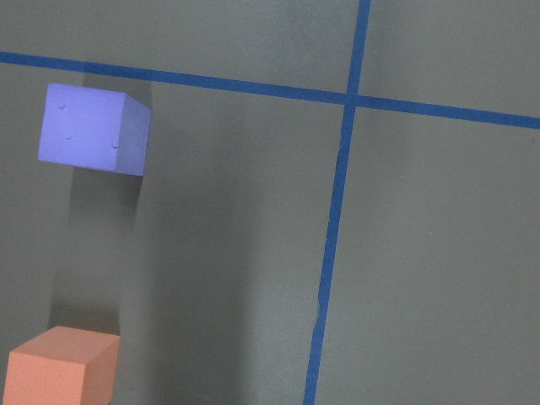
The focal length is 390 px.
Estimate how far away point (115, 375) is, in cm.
35.7
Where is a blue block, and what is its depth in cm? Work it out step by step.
Location: (94, 128)
Edges: (90, 167), (101, 89)
Size in pixels = √((101 − 90)² + (167 − 89)²) = 79 px
Physical size ≈ 6.0 cm
Depth = focal length × physical size ÷ size in pixels = 390 × 6.0 ÷ 79 = 29.6 cm
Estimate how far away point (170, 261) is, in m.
0.36
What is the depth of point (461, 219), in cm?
34.9
